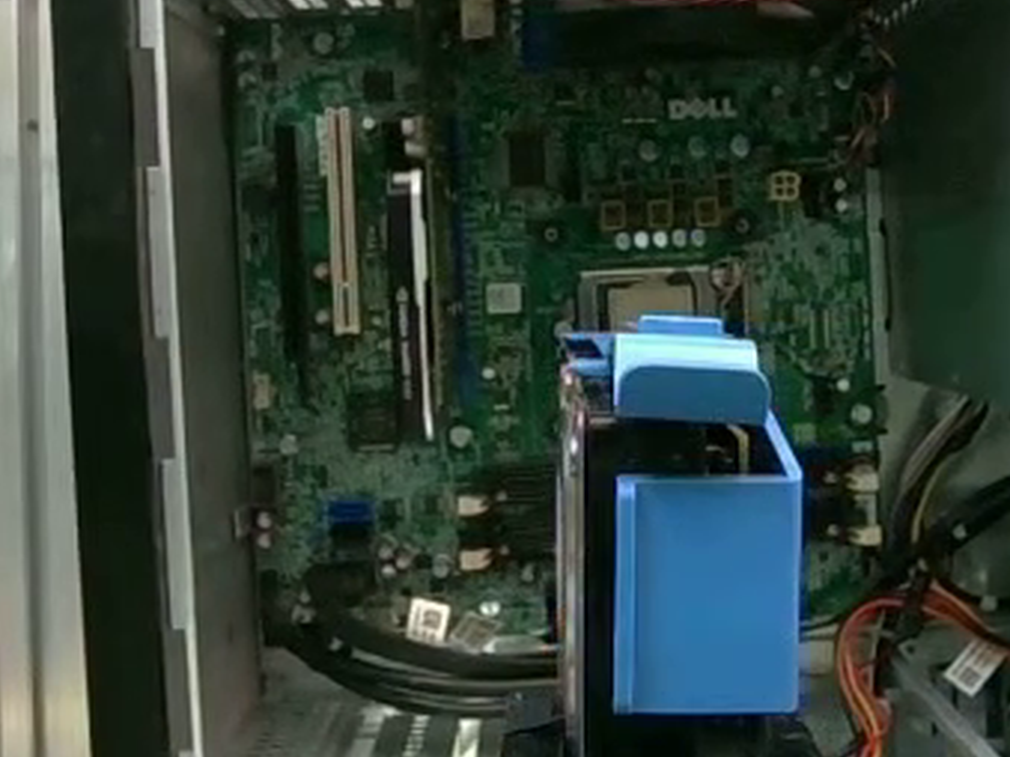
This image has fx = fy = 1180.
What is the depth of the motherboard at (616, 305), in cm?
45.8
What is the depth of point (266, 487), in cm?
44.8
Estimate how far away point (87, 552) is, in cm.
29.8
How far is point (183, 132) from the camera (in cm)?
39.5
